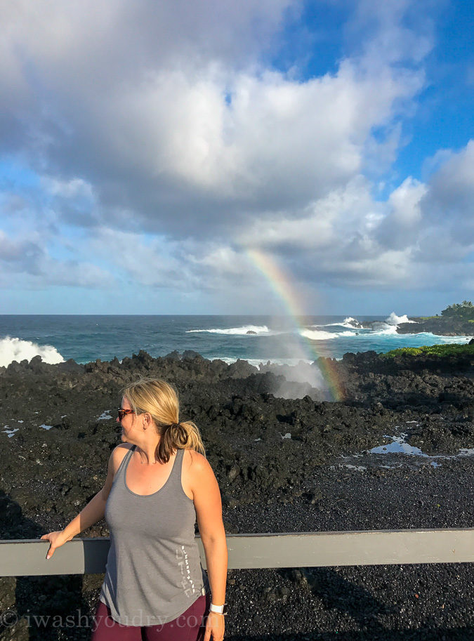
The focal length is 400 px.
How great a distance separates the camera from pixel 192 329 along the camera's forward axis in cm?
7569

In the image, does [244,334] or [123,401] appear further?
[244,334]

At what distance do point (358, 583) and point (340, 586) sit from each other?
180 mm

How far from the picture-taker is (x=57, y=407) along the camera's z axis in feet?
38.8

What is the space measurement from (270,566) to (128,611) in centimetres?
70

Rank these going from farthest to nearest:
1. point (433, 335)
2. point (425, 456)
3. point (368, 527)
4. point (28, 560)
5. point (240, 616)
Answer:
point (433, 335) > point (425, 456) > point (368, 527) > point (240, 616) > point (28, 560)

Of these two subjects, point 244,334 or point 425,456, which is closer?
point 425,456

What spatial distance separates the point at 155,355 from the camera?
41438mm

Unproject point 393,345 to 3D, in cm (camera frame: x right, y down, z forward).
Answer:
(1806, 292, 4616)

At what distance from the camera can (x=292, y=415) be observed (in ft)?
34.1

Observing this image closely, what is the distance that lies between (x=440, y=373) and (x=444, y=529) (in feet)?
58.6

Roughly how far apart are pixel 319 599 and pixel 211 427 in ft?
20.4

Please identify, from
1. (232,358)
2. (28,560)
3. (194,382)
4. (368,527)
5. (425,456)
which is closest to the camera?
(28,560)

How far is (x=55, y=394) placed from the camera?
13031 mm

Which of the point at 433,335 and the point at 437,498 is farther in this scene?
the point at 433,335

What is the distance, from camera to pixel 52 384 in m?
15.0

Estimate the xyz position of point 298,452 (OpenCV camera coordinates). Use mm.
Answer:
(1232, 2663, 8070)

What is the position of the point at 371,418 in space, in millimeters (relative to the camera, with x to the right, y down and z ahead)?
(3501, 2553, 10391)

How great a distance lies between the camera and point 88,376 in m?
16.8

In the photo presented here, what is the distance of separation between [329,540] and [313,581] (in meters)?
2.19

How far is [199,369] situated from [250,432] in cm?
985

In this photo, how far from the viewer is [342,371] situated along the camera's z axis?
20078 mm

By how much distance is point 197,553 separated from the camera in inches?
76.8
